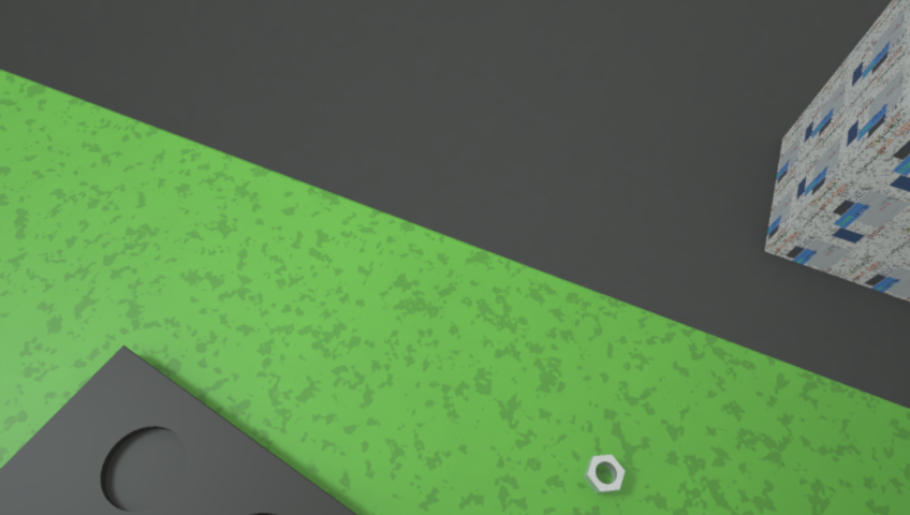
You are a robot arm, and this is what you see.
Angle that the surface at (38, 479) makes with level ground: 0 degrees
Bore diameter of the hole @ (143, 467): 1.2 inches
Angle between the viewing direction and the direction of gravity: 30 degrees
